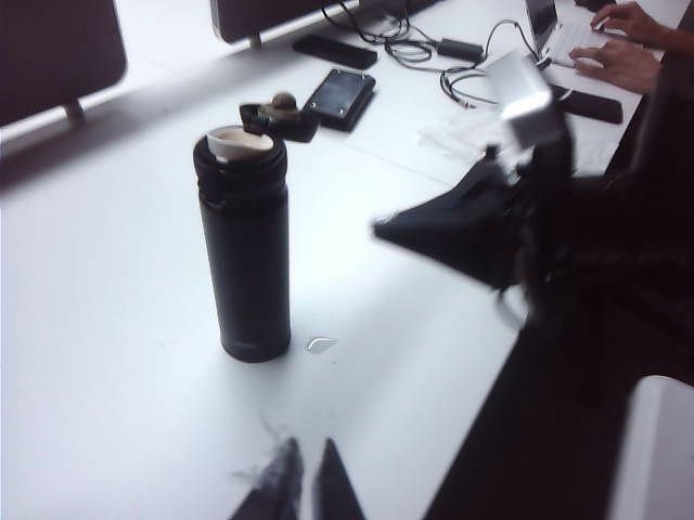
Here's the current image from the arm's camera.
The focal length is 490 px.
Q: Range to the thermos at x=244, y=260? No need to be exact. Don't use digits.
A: fifteen inches
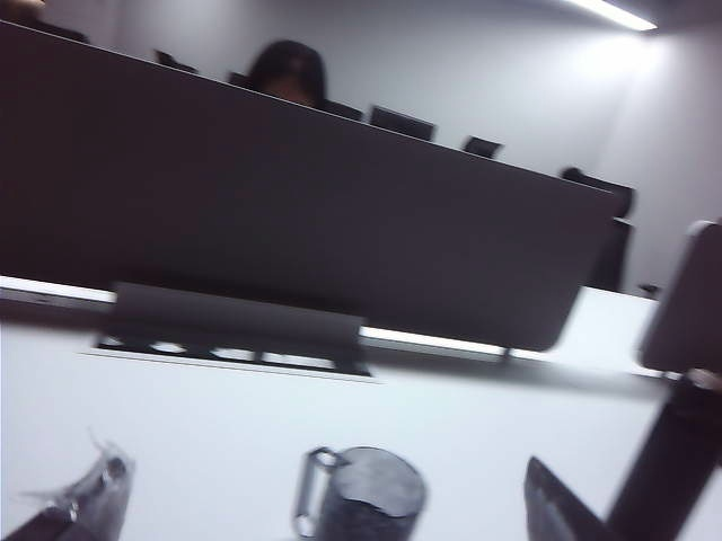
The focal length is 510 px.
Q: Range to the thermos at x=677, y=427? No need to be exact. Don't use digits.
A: eighteen inches
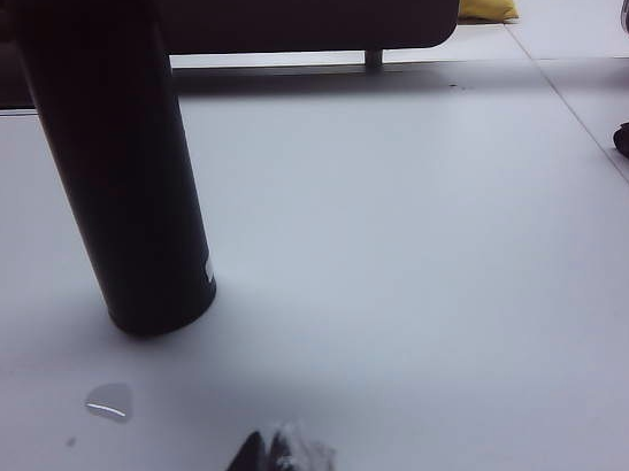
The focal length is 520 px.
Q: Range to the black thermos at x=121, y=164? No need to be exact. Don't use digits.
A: ten inches
